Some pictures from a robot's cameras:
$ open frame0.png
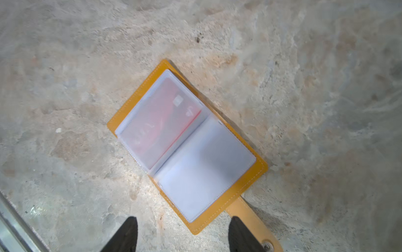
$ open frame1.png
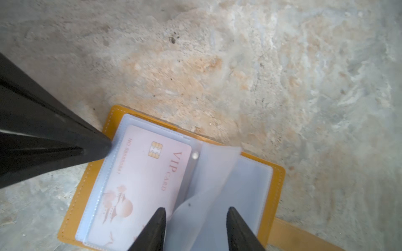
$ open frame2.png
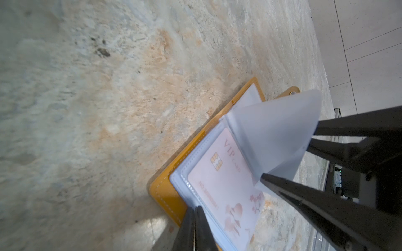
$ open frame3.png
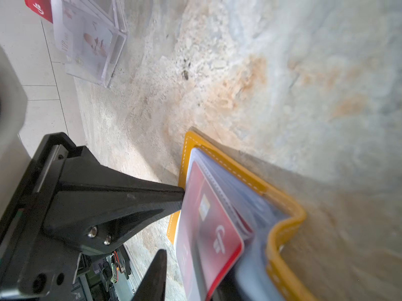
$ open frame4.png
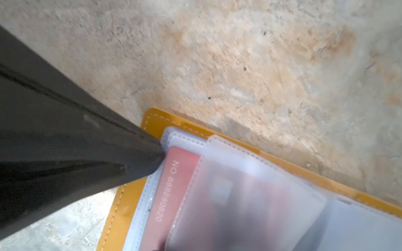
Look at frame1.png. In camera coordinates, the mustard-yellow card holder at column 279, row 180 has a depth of 130 mm.
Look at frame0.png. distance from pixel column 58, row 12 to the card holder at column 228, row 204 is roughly 334 mm
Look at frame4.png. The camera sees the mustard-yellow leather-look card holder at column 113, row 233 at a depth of 108 mm.
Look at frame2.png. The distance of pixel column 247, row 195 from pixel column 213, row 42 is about 141 mm.
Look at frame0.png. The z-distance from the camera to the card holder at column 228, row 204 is 175 mm.
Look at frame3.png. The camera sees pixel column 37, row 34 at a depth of 435 mm.
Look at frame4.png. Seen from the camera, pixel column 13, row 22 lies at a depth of 122 mm.
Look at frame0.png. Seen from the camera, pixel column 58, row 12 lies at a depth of 223 mm.
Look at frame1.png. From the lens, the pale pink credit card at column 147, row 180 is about 110 mm away.
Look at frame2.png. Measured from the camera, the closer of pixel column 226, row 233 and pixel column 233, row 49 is pixel column 226, row 233.
